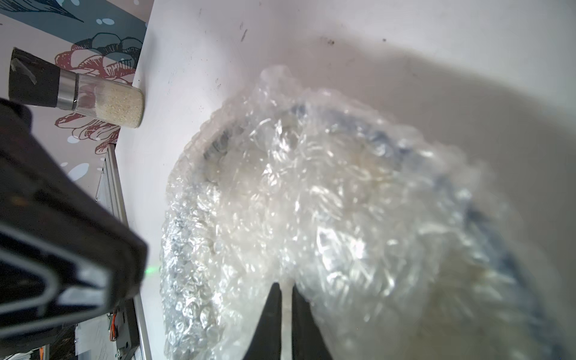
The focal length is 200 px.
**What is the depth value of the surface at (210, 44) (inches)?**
7.7 in.

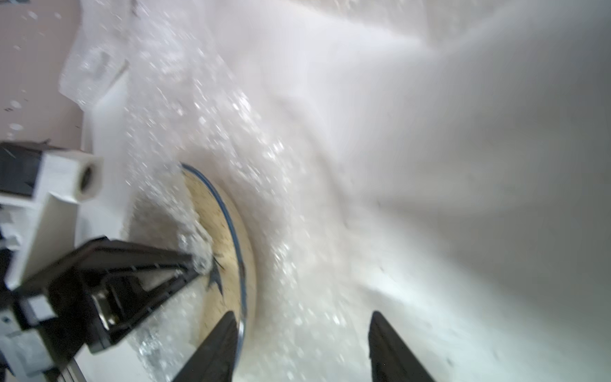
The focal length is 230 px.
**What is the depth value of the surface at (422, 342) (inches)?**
4.9 in.

